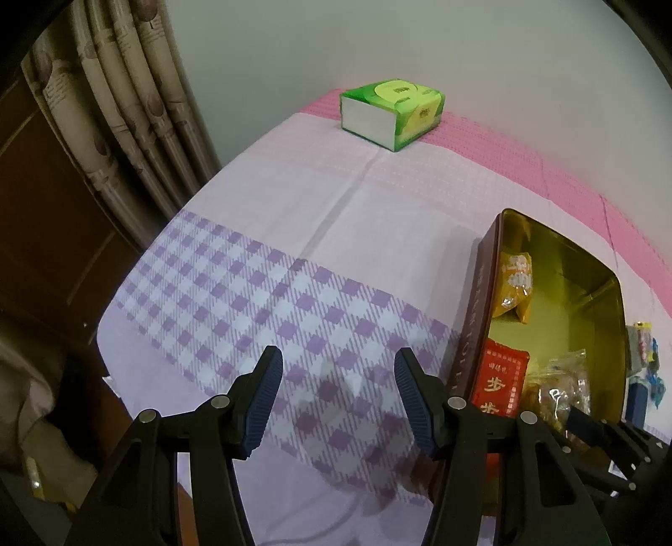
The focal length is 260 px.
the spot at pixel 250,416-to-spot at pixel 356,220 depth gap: 170 mm
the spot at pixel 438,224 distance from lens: 237 mm
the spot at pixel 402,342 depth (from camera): 184 mm
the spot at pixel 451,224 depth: 238 mm
